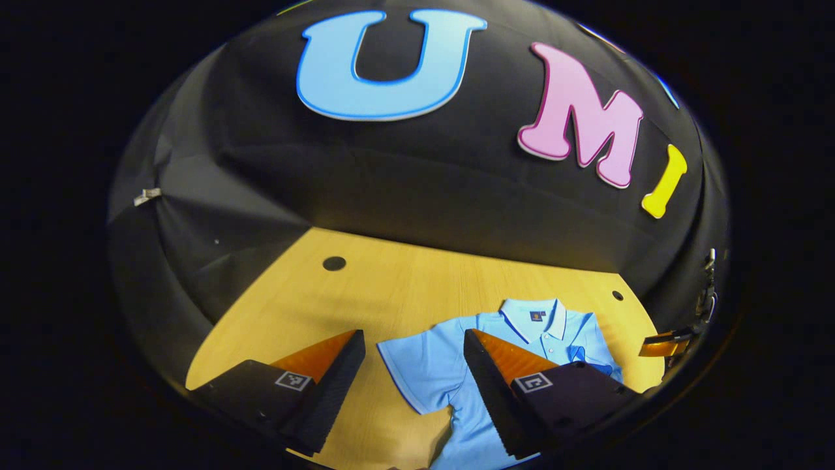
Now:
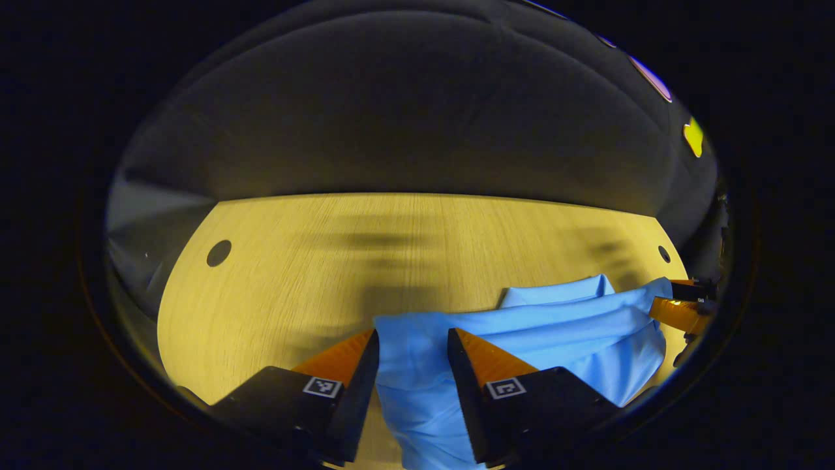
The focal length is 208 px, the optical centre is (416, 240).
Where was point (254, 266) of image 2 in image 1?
[372, 270]
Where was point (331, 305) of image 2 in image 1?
[431, 293]
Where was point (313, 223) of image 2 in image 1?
[409, 254]
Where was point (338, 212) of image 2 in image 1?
[423, 251]
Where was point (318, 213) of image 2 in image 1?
[411, 249]
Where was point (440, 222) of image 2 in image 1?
[478, 263]
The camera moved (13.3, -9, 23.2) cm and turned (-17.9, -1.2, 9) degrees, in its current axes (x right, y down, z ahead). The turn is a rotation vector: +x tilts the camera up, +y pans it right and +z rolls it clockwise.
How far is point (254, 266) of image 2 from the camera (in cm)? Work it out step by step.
Same point in image 1: (372, 270)
Lens distortion: too large to triangulate
Depth ≈ 21.5 cm
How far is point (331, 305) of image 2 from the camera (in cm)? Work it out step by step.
Same point in image 1: (431, 293)
Lens distortion: too large to triangulate
Depth ≈ 19.0 cm
